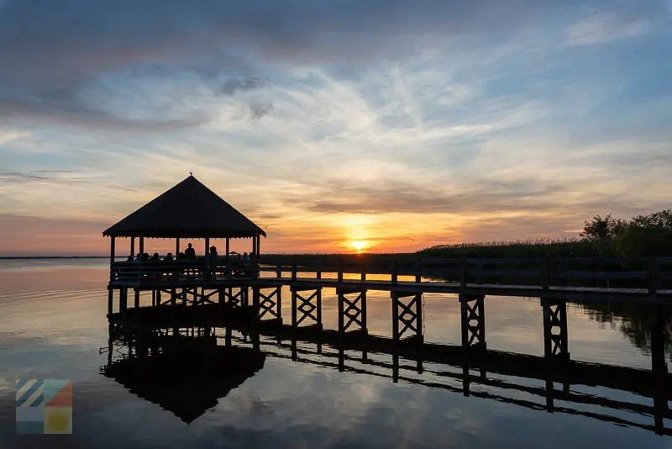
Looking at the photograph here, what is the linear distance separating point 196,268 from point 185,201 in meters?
3.99

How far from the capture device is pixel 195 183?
96.7 ft

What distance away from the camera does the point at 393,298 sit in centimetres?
2155

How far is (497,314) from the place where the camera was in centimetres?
2869

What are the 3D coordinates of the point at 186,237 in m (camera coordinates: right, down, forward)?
(-9.07, 0.79, 30.77)

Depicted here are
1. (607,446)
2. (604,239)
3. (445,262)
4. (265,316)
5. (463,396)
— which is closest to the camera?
(607,446)

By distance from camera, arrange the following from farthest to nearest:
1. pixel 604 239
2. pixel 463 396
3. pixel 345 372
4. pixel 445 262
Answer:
pixel 604 239
pixel 445 262
pixel 345 372
pixel 463 396

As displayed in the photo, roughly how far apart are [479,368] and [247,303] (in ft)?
59.6

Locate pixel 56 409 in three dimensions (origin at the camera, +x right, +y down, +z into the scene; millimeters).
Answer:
(-6744, 4472, 12211)

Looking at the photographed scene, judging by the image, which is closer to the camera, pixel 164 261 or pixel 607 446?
pixel 607 446

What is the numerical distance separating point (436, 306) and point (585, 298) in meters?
17.6

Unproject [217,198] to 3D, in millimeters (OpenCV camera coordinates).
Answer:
(-6886, -1484, 29297)

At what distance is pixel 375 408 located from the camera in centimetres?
1191

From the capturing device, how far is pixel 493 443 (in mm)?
9789

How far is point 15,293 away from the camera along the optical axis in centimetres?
4531

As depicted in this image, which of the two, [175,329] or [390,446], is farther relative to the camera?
[175,329]

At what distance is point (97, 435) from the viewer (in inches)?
409

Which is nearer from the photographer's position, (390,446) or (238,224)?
(390,446)

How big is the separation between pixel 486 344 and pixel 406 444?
10921mm

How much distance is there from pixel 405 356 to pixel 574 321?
12.3 meters

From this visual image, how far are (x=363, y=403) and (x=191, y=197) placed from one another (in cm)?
1890

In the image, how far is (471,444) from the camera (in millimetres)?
9805

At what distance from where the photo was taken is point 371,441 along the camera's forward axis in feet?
32.4
